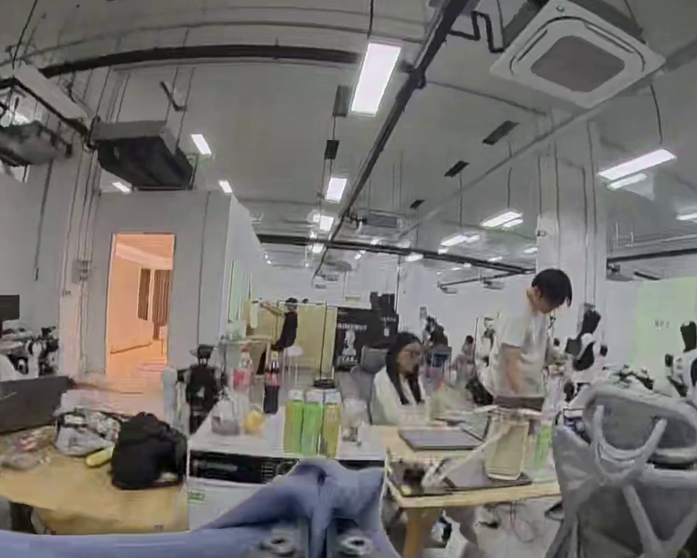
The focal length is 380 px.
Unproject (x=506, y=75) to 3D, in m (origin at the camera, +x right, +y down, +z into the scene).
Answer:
(1.288, -1.697, 2.758)

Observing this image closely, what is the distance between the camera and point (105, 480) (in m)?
0.827

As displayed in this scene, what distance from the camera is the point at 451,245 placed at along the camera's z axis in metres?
8.604

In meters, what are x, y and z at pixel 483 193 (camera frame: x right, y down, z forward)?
(2.863, -1.893, 7.903)

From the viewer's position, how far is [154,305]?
5.854 meters

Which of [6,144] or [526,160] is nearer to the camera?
[6,144]

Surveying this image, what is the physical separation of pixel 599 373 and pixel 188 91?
7.118m

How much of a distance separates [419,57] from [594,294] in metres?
4.615

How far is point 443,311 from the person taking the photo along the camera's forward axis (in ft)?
27.081

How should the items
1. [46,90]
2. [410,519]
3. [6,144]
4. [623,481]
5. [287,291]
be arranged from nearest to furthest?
[623,481] → [410,519] → [46,90] → [6,144] → [287,291]

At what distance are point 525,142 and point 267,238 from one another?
5539 mm

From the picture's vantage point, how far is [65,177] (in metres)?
4.792

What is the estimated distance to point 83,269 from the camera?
5.144 m

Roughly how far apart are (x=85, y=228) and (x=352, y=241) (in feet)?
17.539

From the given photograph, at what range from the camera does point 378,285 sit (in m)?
8.448

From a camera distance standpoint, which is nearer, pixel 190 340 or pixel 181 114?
pixel 190 340

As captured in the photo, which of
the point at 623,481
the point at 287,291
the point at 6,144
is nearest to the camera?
the point at 623,481

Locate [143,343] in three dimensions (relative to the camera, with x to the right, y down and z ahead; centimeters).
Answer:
(-346.5, 98.8, 582.0)

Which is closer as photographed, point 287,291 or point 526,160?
point 526,160

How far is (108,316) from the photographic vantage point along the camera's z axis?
5.415 metres

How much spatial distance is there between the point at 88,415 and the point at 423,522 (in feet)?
3.877

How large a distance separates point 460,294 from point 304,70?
214.88 inches

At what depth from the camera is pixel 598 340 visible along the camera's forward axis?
3.414 m
